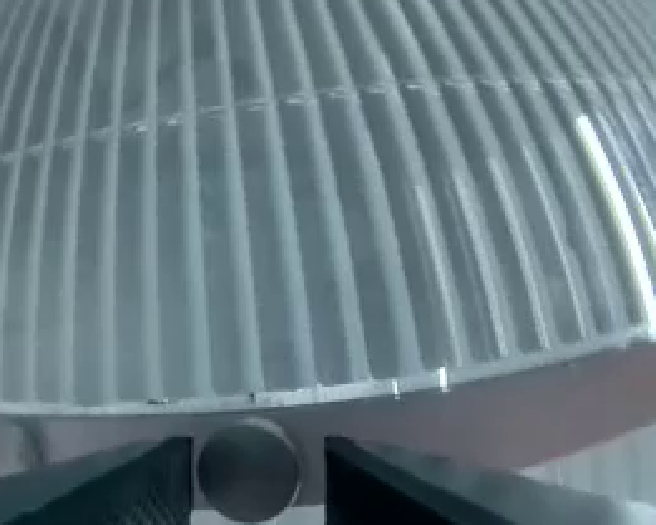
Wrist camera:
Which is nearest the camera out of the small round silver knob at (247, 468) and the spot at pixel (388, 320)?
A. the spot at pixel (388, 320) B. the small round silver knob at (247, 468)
B. the small round silver knob at (247, 468)
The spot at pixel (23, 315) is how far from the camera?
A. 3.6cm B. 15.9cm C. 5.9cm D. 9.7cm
B. 15.9cm
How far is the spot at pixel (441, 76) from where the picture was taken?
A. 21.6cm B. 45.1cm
A. 21.6cm
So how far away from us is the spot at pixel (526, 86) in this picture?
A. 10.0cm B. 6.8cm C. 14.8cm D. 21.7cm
D. 21.7cm
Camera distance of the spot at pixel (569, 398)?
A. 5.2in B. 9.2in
A. 5.2in
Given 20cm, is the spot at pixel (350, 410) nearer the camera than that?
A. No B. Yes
B. Yes
